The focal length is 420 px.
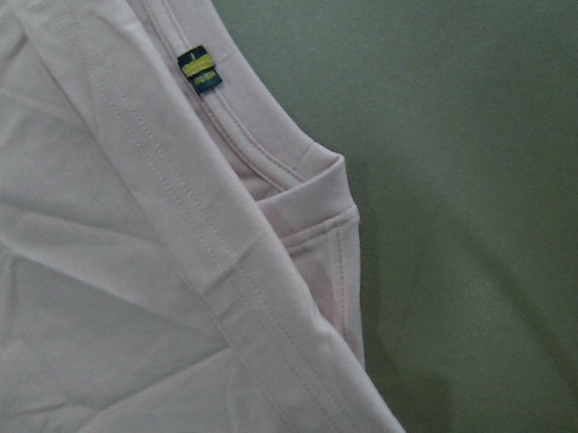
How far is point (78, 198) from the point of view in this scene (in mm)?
163

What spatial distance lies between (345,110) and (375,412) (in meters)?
0.12

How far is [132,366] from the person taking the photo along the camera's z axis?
0.527 ft

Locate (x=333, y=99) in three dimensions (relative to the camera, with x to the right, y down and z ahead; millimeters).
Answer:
(17, -44, 161)

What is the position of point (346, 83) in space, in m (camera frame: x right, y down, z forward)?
(0.022, -0.051, 0.160)

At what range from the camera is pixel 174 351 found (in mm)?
160

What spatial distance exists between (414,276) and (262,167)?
0.07 metres

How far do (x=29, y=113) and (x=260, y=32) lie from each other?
9.7cm

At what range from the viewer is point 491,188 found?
157 millimetres

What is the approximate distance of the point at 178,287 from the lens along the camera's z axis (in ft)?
0.53

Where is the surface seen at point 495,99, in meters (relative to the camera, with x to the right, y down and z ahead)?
(0.078, -0.044, 0.158)

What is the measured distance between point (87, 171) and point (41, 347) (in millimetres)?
71

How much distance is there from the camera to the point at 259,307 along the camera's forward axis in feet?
0.52

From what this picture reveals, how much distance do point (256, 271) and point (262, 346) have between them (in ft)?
0.10

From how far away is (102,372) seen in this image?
0.529 feet

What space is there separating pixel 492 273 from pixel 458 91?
70 millimetres

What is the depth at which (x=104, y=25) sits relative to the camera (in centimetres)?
16.4

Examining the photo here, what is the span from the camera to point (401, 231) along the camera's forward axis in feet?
0.52
